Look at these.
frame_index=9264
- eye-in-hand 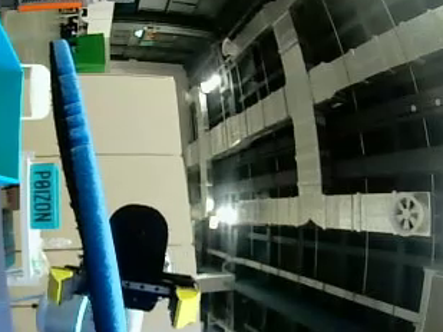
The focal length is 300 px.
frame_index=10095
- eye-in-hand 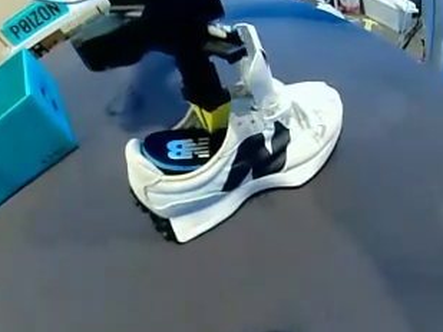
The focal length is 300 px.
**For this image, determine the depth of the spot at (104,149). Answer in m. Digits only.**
0.48

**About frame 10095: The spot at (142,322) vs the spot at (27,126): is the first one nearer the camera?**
yes

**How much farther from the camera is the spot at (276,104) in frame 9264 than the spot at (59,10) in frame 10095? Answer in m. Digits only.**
4.43

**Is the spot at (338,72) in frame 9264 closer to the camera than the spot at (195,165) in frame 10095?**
no

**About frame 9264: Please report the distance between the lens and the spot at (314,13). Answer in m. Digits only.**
5.10

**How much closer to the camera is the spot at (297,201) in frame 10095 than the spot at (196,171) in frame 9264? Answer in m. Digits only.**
7.76

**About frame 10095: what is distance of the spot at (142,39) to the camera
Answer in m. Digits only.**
0.19

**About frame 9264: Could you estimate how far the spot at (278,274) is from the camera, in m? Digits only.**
5.60

